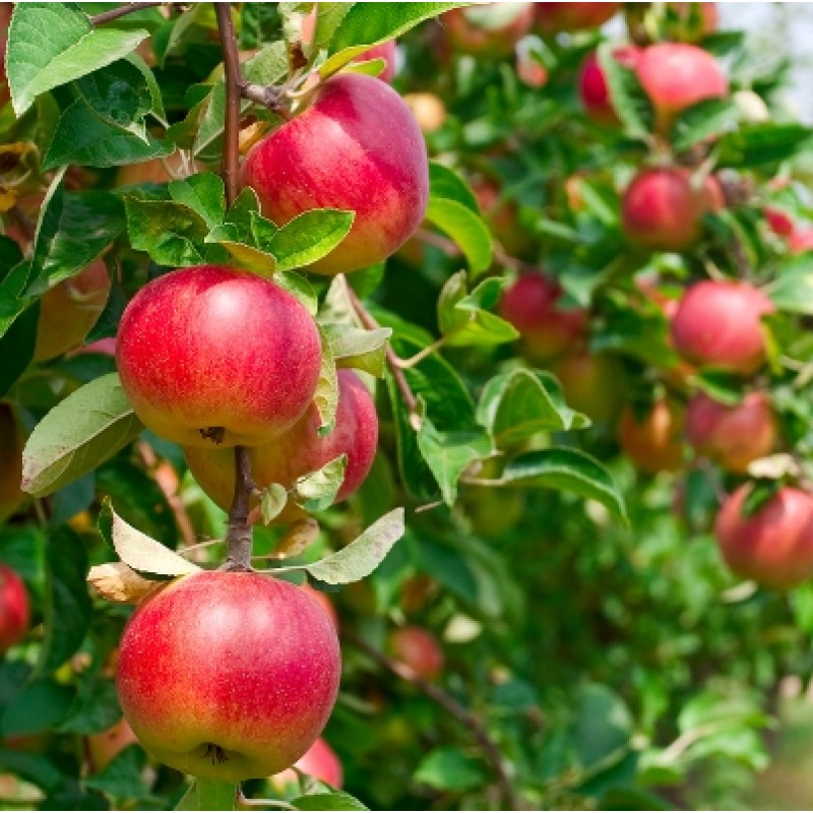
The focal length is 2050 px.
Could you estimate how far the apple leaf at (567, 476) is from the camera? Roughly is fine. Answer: 89cm
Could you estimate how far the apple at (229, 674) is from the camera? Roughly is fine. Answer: 67cm
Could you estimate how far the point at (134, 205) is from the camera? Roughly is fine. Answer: 71cm
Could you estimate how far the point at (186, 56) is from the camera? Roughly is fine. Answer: 85cm
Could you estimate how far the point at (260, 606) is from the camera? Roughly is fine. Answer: 68cm
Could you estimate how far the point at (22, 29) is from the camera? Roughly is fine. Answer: 68cm
